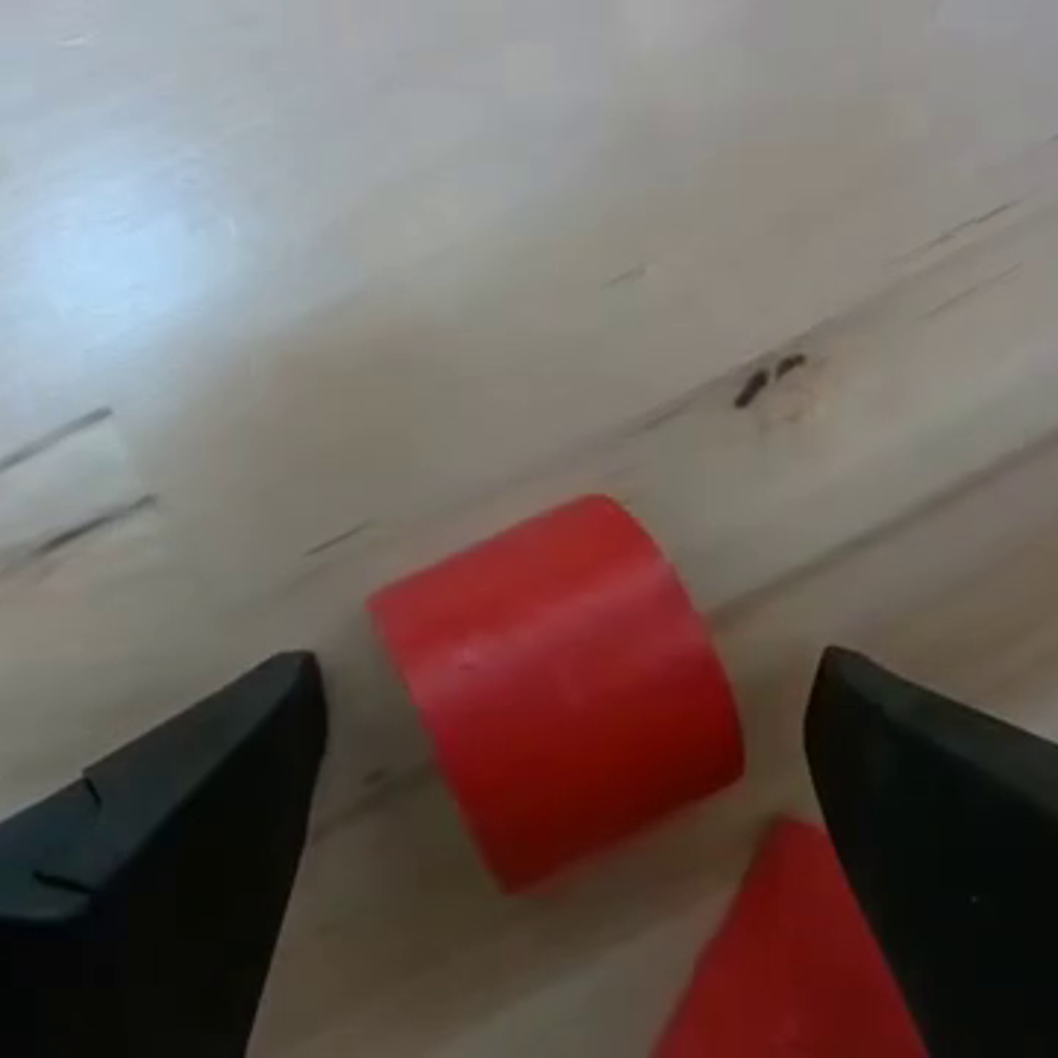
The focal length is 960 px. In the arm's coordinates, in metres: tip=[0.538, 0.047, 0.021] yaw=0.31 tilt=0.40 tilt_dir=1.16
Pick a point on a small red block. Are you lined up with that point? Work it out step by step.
Small red block: pixel (553, 686)
Spot straight below the gripper: (555, 703)
Error right in the picture ~ -0.006 m
Error up in the picture ~ 0.006 m
Picture right, in the arm's axes = (cos(yaw), sin(yaw)) = (cos(0.31), sin(0.31)) = (0.952, 0.305)
Picture up, in the arm's axes = (-sin(yaw), cos(yaw)) = (-0.305, 0.952)
Move = error right * picture right + error up * picture up = -0.006 * (0.952, 0.305) + 0.006 * (-0.305, 0.952) = (-0.008, 0.004) m
Target = tip + move = (0.538, 0.047) + (-0.008, 0.004) = (0.530, 0.051) m
Distance to move = sqrt((-0.008)**2 + 0.004**2) = 0.009 m
Lined up (within 0.02 m)? 0.009 < 0.02, so yes
